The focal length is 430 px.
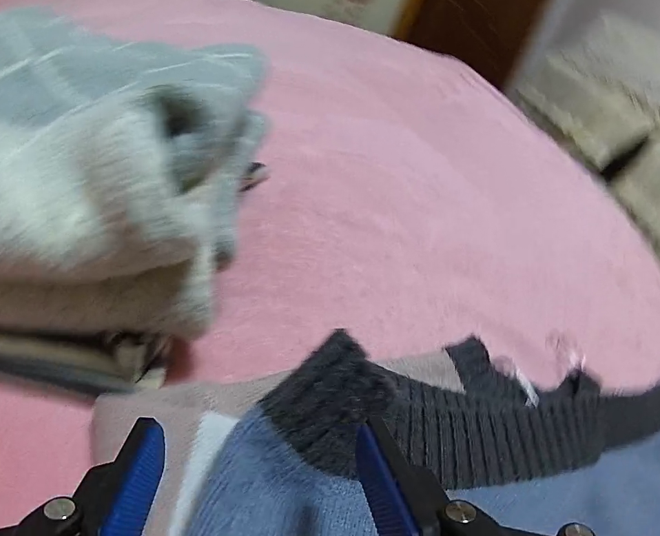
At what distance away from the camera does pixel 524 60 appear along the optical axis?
2556 mm

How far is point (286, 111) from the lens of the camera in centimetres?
45.4

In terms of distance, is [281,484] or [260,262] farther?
[260,262]

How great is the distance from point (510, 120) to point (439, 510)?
1.004m

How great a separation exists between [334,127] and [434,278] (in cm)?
23.5

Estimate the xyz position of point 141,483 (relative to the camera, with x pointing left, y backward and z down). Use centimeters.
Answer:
(4.1, -7.9, 4.8)

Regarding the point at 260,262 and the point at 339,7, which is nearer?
the point at 260,262

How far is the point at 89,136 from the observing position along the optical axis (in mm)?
146

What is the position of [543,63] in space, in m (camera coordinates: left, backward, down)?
(-1.039, -1.657, -0.977)

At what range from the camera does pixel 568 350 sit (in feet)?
1.031

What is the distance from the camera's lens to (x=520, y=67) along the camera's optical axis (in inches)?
102.37

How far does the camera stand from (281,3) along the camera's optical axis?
169.6 centimetres

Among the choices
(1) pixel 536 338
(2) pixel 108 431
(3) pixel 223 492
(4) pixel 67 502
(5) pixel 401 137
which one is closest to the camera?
(4) pixel 67 502

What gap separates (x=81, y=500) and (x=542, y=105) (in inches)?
78.81

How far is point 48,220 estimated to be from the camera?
0.424 feet

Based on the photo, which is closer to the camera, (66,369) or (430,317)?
(66,369)

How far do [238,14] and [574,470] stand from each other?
107.2 cm

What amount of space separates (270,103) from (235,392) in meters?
0.381

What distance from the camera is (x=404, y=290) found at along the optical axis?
0.942ft

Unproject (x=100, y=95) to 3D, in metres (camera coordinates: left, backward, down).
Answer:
(0.117, -0.191, -0.097)

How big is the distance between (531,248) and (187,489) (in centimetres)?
40.9

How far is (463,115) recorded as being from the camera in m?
0.750

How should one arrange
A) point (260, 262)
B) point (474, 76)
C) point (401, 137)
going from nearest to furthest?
point (260, 262)
point (401, 137)
point (474, 76)
